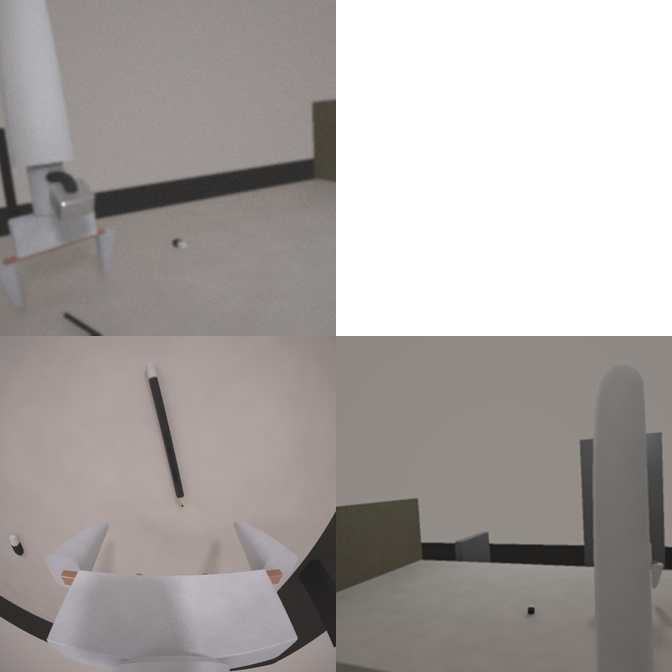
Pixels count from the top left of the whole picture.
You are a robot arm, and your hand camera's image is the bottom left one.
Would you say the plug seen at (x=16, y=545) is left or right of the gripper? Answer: My answer: left.
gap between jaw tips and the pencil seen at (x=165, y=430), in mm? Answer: Something like 79 mm.
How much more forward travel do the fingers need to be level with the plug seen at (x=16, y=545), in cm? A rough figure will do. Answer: 3 cm in the pointing direction.
